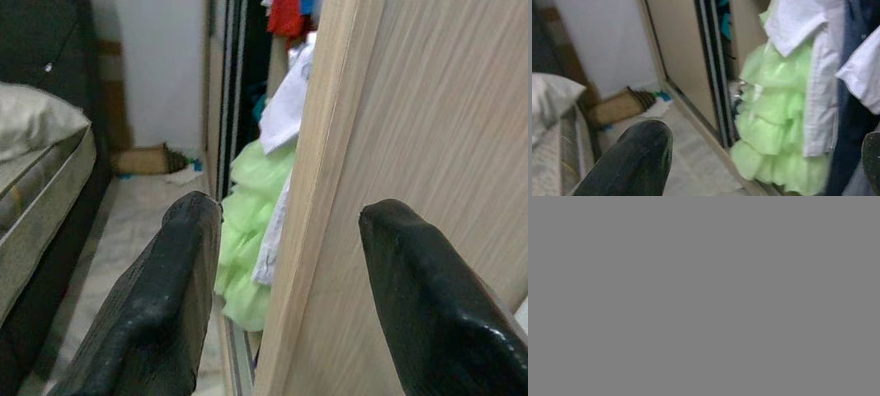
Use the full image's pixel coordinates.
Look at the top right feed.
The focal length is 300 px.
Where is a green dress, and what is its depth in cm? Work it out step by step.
Location: (780, 129)
Opposite edges: (771, 42), (783, 188)
Apparent size = sqrt((783 - 771)**2 + (188 - 42)**2) = 146 px
True size ~ 39.1 cm
Depth = focal length * true size / apparent size = 300 * 39.1 / 146 = 80.3 cm
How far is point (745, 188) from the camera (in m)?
1.14
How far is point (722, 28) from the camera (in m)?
1.10
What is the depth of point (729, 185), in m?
1.17
